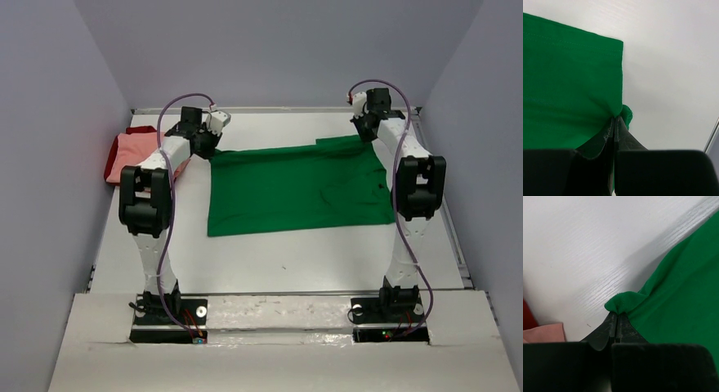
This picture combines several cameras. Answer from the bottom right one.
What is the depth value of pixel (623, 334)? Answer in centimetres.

about 8.8 centimetres

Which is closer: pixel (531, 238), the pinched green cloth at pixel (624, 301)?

the pinched green cloth at pixel (624, 301)

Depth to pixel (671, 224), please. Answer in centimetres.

about 18.7 centimetres

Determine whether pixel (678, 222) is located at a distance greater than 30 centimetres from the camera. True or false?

false

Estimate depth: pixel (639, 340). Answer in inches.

about 3.1 inches

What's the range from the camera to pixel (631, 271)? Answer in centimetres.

about 20.0 centimetres

